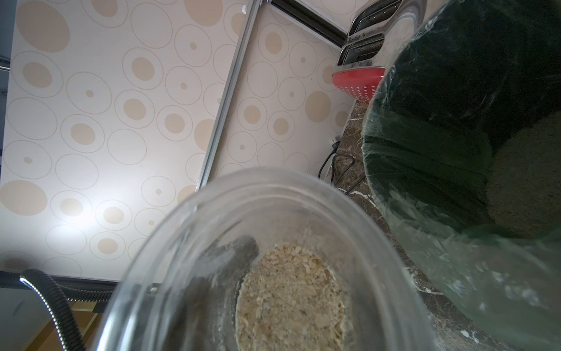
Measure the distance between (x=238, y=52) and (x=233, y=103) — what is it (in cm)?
14.1

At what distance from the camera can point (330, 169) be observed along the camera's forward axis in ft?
2.360

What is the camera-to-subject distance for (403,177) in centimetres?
22.4

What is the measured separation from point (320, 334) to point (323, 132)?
677 mm

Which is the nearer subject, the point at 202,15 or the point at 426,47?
the point at 426,47

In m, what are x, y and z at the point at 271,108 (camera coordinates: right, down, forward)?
(-0.027, -0.218, 0.692)

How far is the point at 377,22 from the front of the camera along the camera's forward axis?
363 mm

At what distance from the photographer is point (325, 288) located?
15.6cm

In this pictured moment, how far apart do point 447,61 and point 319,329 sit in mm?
278

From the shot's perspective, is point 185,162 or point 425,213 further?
point 185,162

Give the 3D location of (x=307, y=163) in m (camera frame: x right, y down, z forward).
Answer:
(0.110, -0.041, 0.780)

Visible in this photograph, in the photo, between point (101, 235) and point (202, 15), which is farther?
point (101, 235)

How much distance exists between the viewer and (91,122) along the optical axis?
1.815 feet

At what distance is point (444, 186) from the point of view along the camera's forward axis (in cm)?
25.2

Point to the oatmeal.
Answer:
(291,298)

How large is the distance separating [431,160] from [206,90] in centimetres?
60.8

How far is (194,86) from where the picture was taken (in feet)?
1.988

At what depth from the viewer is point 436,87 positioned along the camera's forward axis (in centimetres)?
22.8
